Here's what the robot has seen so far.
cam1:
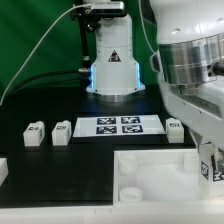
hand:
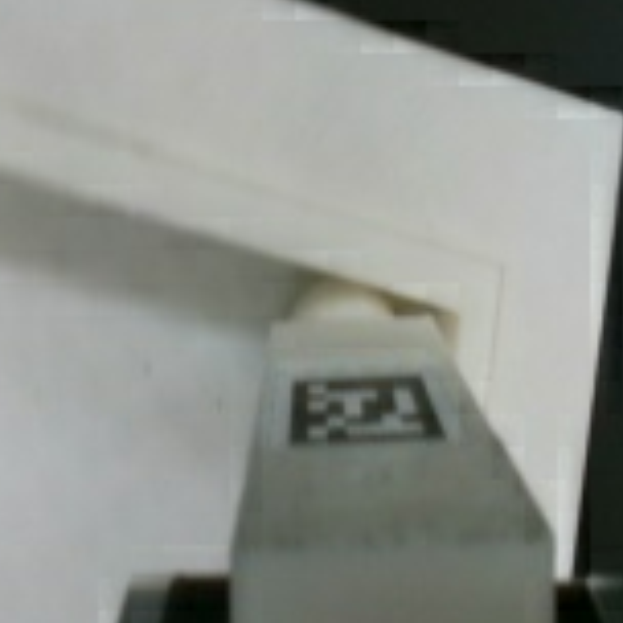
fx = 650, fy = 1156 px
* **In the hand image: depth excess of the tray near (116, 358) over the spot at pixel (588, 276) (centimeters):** 2.7
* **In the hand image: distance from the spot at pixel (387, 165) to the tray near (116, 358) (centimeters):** 7.0
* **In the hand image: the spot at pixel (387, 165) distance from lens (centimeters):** 12.2
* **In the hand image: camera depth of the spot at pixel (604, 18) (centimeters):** 14.8
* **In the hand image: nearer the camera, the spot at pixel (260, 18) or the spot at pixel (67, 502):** spot at pixel (260, 18)
